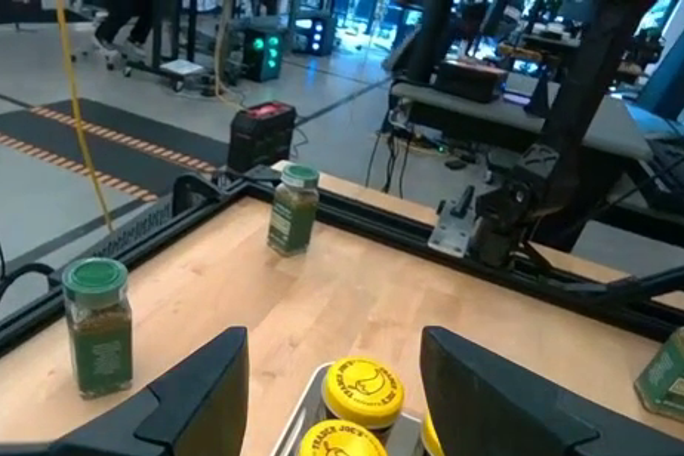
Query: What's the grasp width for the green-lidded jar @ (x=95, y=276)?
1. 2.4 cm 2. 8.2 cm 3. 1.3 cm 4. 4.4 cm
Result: 4
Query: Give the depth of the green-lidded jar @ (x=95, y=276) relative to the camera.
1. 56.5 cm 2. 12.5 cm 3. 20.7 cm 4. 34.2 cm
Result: 4
